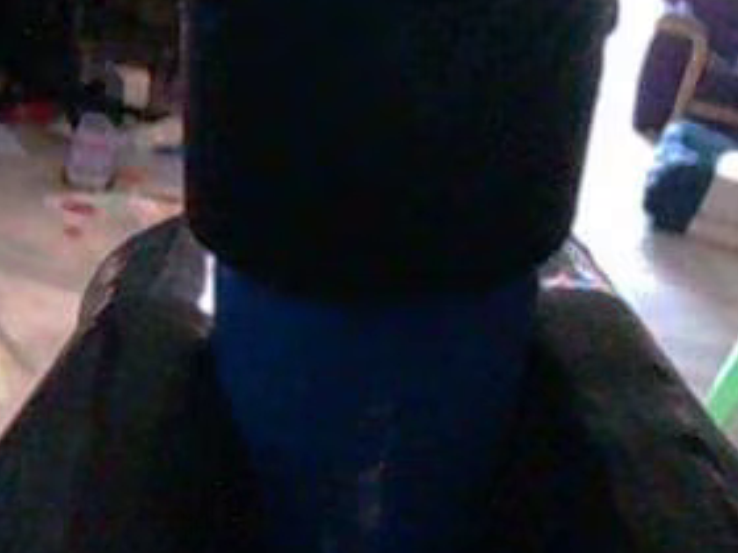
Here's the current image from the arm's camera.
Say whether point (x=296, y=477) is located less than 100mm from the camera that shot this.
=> yes
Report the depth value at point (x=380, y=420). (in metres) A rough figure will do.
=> 0.07m
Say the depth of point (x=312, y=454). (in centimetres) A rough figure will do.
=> 7cm
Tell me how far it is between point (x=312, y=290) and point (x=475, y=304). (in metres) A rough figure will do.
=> 0.01m
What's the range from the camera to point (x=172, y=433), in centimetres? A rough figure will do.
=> 7cm
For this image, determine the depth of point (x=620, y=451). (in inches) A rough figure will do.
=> 3in
